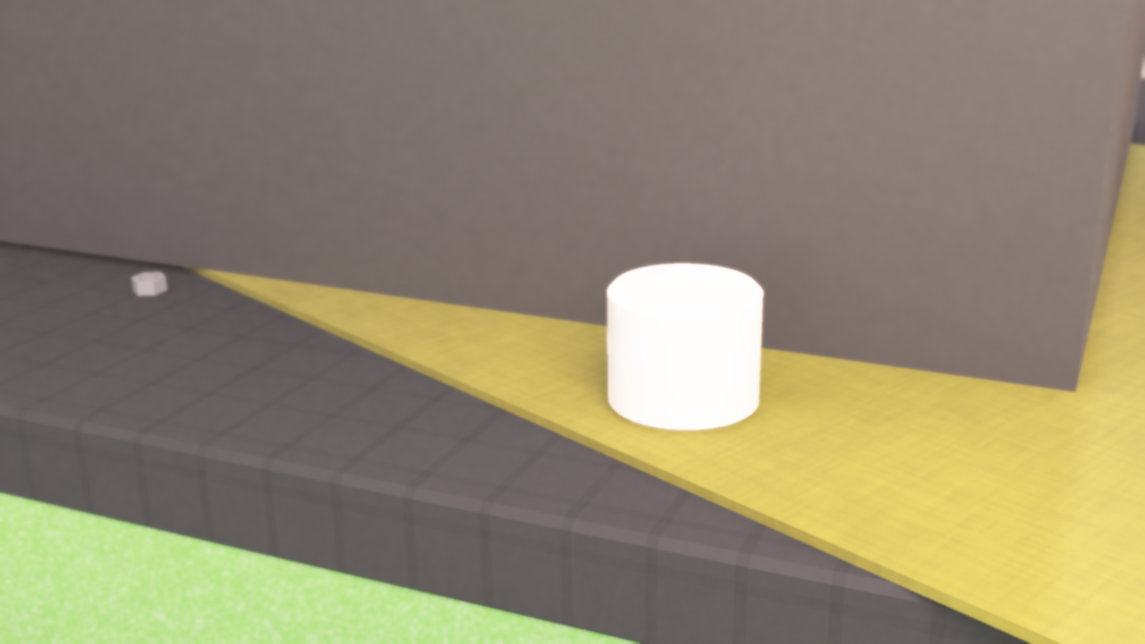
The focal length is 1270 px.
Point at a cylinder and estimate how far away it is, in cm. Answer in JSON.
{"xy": [684, 347], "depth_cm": 29.9}
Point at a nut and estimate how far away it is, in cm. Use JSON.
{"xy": [148, 283], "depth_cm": 41.9}
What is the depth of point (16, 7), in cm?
43.7
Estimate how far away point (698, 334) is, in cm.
29.7
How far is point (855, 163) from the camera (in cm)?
33.2
